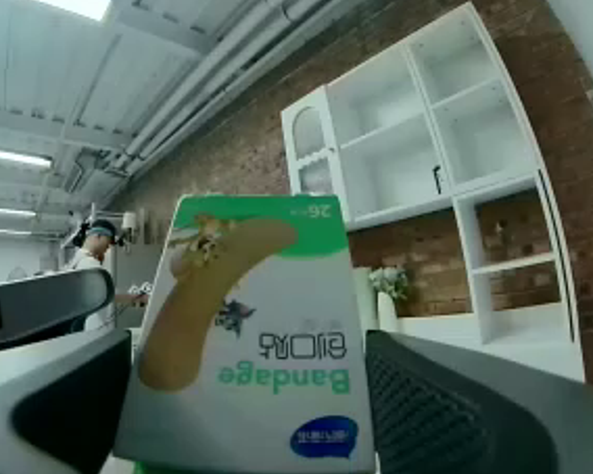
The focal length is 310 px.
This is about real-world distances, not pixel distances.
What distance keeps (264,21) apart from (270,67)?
0.423 m

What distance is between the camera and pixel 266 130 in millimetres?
2163

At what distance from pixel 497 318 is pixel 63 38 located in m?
3.233

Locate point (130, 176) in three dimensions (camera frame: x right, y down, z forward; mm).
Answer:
(-2394, -838, 4108)

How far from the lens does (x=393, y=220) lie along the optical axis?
1.428 meters

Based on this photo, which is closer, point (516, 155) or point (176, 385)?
point (176, 385)

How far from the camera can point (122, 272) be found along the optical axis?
9.177 feet

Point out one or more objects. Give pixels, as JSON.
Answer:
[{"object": "box", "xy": [249, 339]}]

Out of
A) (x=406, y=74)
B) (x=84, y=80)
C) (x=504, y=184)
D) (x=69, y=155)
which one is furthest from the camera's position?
(x=69, y=155)

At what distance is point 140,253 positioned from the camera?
2.989 metres

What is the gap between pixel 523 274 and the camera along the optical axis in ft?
3.729

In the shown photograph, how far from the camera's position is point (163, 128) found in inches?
108.28

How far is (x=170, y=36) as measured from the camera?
1.842 metres

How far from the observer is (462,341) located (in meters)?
1.148

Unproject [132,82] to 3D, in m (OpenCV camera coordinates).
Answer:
(-1.537, -1.445, 2.499)

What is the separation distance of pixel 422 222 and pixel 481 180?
17.99 inches

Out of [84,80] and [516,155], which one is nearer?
[516,155]

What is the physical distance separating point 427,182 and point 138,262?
273.0 cm
